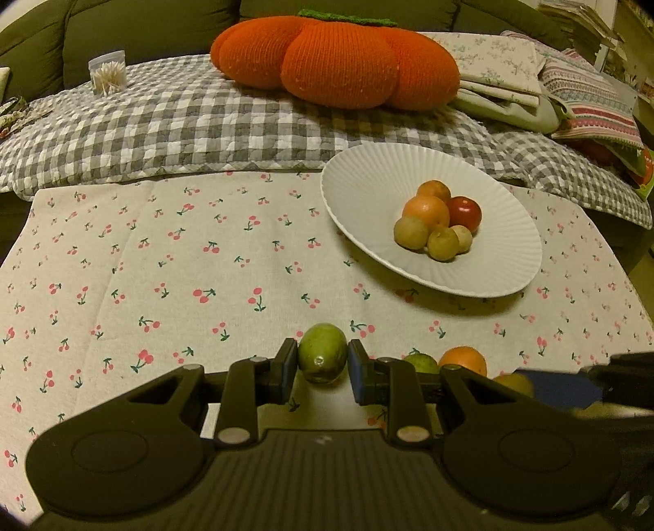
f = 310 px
Q1. how far the point at [396, 56] from the cloth @ [163, 266]
Tell me briefly.
A1. 32.6 cm or so.

Q2. What depth would a depth sensor at the camera report for the point at [520, 254]? Tell me briefly.
A2. Approximately 22.9 cm.

Q3. Need depth of the cloth @ [163, 266] from the camera. Tell me briefly.
A3. I'd estimate 22.2 cm.

Q4. Depth estimate for the point at [345, 391], please. Tell me briefly.
A4. About 17.4 cm.

Q5. Depth reading at the point at [396, 56]? Tell me briefly.
A5. Roughly 27.4 cm.

Q6. Which one is closer up, the point at [413, 110] or the point at [71, 240]? Tell me briefly.
A6. It looks like the point at [71, 240] is nearer.

Q7. What is the depth value of the point at [256, 44]? Tell me briefly.
A7. That's 26.1 cm.

